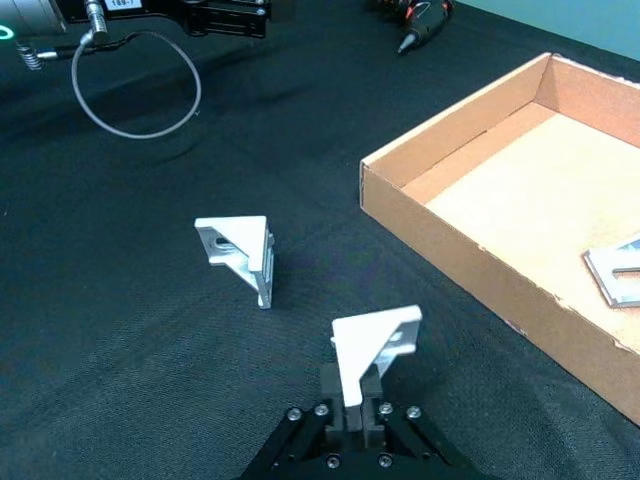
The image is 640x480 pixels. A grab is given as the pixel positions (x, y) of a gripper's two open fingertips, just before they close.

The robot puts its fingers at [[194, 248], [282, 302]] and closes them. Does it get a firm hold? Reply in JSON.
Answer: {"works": true}

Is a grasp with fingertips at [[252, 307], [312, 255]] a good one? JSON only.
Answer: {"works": false, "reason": "slips"}

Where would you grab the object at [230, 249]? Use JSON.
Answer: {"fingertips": [[224, 282], [284, 234]]}

